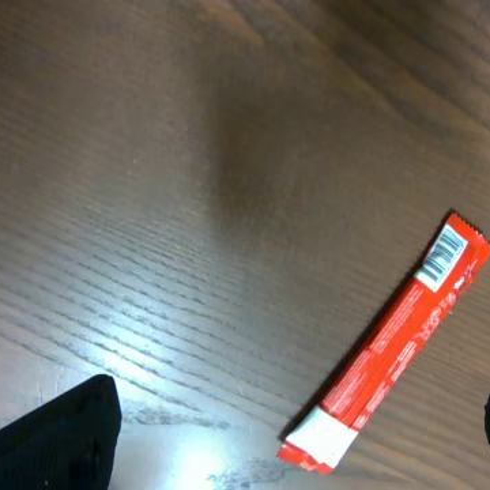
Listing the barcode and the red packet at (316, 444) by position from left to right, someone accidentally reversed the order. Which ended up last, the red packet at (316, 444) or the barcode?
the red packet
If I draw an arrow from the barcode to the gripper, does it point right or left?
left
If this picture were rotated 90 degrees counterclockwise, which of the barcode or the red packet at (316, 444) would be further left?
the barcode
